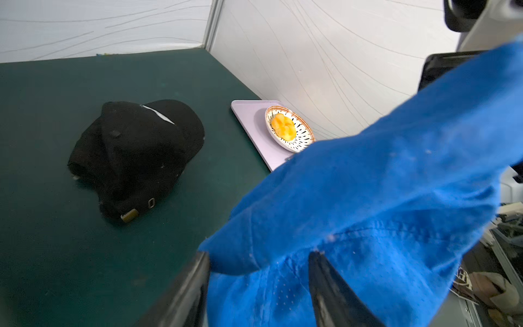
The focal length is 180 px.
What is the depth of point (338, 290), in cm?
6.7
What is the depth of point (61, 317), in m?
0.21
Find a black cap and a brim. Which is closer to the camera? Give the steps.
Black cap: pixel (135, 149), depth ~ 29.1 cm
Brim: pixel (173, 109), depth ~ 43.3 cm
Comparison: 29.1 < 43.3
Answer: black cap
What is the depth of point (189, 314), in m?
0.07
